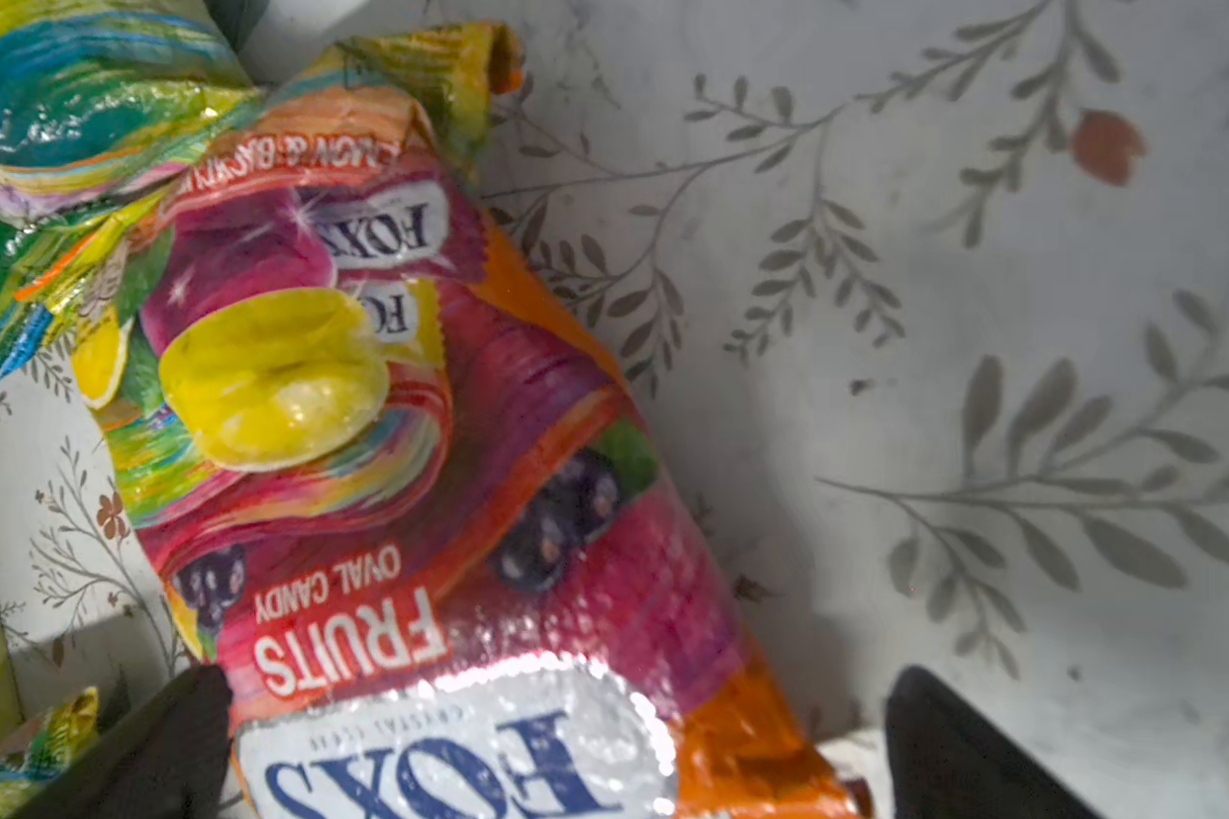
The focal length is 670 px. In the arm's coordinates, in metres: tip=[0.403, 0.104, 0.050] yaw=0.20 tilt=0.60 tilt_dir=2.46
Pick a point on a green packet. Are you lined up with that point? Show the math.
Green packet: pixel (8, 72)
Where the gripper would land, going straight down: (573, 670)
Error right in the image ≈ -0.115 m
Error up in the image ≈ 0.097 m
Image right, in the arm's axes = (cos(yaw), sin(yaw)) = (cos(0.20), sin(0.20)) = (0.980, 0.199)
Image up, in the arm's axes = (-sin(yaw), cos(yaw)) = (-0.199, 0.980)
Move = error right × image right + error up × image up = -0.115 × (0.980, 0.199) + 0.097 × (-0.199, 0.980) = (-0.132, 0.072) m
Target = tip + move = (0.403, 0.104) + (-0.132, 0.072) = (0.271, 0.176) m
Length of the move = √((-0.132)² + 0.072²) = 0.150 m
Lined up (within 0.02 m)? 0.150 ≥ 0.02, so no
